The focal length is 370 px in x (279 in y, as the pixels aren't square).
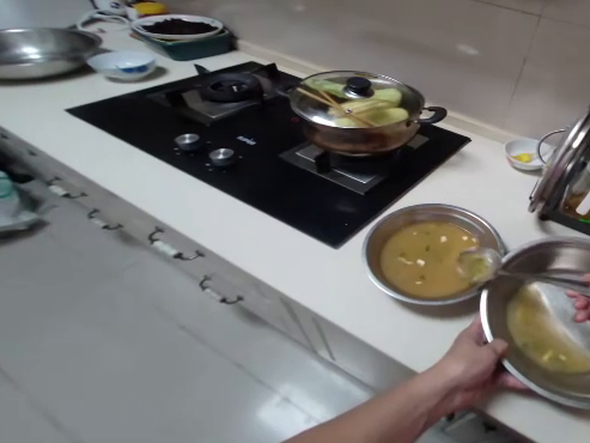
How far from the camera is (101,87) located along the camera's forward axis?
1100mm

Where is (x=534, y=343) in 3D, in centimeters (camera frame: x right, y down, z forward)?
(30.8, 23.0, 48.6)

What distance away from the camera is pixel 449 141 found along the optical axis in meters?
0.80

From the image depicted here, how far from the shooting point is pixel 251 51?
123.5 cm

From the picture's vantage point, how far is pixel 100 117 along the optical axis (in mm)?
1068

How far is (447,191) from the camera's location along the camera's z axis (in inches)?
27.90

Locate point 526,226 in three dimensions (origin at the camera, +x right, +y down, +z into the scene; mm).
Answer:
(407, 39, 622)

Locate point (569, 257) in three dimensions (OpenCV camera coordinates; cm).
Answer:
(36.3, 9.0, 45.5)

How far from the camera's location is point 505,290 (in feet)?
1.71

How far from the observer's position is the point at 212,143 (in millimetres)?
916

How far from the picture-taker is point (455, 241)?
0.60 meters

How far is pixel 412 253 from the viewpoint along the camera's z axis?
60.8 centimetres
